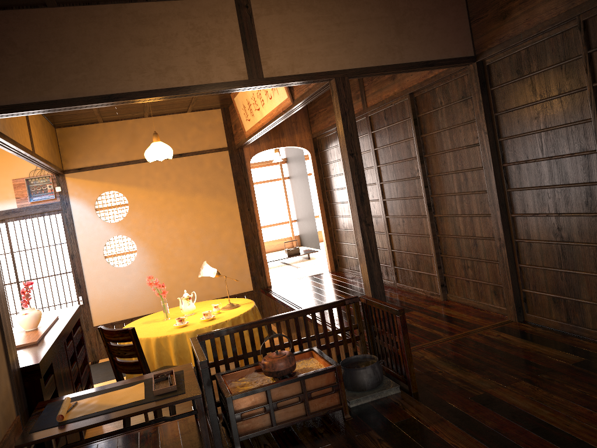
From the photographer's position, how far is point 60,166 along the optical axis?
644 centimetres

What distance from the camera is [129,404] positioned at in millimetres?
2675

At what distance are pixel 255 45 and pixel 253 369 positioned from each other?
2.06 meters

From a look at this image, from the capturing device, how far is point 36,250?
8.19 meters

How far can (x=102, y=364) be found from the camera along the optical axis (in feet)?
21.1

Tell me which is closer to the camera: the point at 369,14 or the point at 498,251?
the point at 369,14

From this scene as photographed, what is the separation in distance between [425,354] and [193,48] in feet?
8.47

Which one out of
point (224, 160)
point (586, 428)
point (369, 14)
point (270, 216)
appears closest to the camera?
point (586, 428)

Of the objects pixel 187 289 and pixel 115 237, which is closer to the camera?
pixel 187 289

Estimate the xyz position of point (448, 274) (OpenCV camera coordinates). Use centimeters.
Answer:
(142, 62, 490)

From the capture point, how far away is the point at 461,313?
175 inches

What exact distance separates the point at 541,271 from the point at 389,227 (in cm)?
223

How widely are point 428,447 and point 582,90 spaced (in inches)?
88.3

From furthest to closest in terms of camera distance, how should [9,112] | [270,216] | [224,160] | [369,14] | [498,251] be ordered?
1. [270,216]
2. [224,160]
3. [498,251]
4. [369,14]
5. [9,112]

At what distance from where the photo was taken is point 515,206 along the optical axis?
3.86 meters

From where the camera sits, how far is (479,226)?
14.2 feet

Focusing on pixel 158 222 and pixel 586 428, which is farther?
pixel 158 222

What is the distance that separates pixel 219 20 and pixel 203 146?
3910 millimetres

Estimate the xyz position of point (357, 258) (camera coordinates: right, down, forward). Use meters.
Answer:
(0.79, 0.66, 6.92)

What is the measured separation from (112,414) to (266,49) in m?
2.36

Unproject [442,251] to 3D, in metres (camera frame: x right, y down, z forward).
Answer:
(1.37, 0.40, 4.93)

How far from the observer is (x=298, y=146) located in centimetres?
755

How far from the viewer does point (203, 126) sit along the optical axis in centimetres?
715
